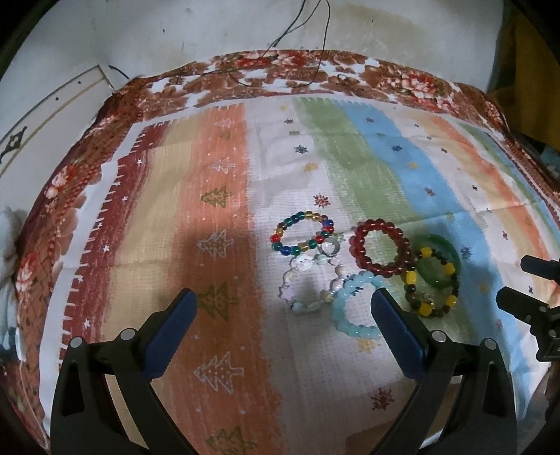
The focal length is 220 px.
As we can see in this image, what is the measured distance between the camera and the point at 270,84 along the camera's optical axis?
53.5 centimetres

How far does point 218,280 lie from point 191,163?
209mm

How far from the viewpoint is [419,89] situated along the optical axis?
0.597m

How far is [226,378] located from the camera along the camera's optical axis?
14.3 cm

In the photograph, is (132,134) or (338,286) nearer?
(338,286)

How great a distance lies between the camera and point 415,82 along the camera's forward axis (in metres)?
0.595

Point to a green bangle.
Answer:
[455,259]

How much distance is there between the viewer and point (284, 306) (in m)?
0.188

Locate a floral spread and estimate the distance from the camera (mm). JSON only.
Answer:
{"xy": [349, 69], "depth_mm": 620}

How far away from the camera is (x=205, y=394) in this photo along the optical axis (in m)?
0.132

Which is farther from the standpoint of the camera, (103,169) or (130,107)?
(130,107)

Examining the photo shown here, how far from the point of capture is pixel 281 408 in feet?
0.421

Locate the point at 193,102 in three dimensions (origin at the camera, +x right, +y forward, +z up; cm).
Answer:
(-25.5, 48.7, 36.3)

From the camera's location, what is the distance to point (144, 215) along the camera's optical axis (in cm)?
25.2

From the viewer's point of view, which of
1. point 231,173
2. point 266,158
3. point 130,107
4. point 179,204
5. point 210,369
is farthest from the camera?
point 130,107

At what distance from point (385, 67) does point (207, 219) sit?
0.895 meters

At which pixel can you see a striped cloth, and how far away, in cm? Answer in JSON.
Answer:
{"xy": [217, 167], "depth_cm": 30.2}

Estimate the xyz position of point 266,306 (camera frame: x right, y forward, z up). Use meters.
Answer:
(-0.015, 0.187, -0.068)

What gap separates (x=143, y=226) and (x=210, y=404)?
0.735 ft

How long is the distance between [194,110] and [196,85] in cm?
18.8
